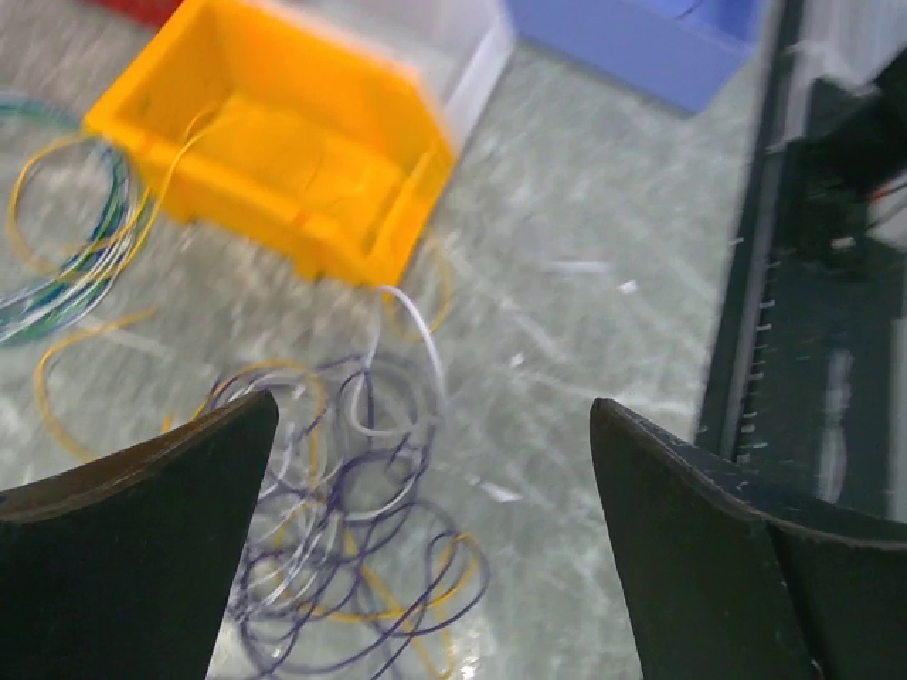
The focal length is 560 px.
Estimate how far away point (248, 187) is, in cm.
28.9
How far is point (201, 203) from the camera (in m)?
0.33
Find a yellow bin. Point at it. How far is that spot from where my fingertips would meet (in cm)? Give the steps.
Where the fingertips would meet: at (429, 409), depth ≈ 14.9 cm
Yellow bin: at (319, 155), depth ≈ 38.9 cm
Ahead = object depth - fingertip depth = 38.9 - 14.9 = 24.0 cm
Right of the fingertips ≈ -8.7 cm
Down from the fingertips ≈ -15.0 cm
Total distance = sqrt(ahead^2 + right^2 + down^2) = sqrt(24.0^2 + (-8.7)^2 + (-15.0)^2) = 29.6 cm
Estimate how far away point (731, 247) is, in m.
0.44
